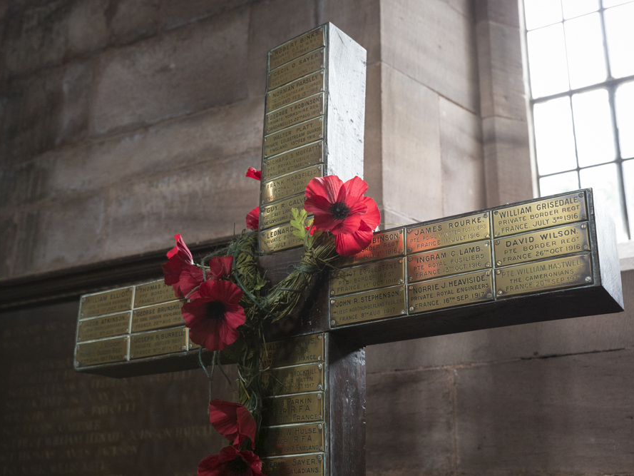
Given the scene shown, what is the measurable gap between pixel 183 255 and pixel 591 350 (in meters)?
1.41

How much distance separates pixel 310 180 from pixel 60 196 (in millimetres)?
2309

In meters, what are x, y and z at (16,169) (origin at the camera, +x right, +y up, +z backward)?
(-1.66, 0.38, -4.21)

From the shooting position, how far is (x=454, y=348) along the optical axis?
2.82 m

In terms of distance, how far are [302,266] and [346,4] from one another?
1.83m

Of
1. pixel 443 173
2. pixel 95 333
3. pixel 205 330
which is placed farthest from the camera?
pixel 443 173

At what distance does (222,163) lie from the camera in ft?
11.4

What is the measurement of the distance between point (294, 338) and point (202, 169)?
67.6 inches

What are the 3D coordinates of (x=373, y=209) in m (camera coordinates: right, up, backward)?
(0.14, 0.07, -1.92)

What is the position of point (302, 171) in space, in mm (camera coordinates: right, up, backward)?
(-41, 182, -2088)

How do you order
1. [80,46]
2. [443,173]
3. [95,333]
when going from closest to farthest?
[95,333] < [443,173] < [80,46]

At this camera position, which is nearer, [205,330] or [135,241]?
[205,330]

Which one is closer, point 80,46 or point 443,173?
point 443,173

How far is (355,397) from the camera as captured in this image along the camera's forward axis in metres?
1.93

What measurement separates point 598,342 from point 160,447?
1.75 metres

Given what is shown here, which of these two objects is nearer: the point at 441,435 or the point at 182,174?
the point at 441,435

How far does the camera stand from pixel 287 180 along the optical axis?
83.7 inches

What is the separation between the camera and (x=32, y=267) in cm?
387

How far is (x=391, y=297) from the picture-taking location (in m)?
1.83

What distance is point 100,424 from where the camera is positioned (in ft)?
10.8

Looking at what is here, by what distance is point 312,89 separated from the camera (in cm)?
213

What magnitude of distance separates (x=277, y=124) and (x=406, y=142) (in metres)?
1.10

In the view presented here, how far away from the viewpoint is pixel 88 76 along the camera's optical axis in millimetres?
4147
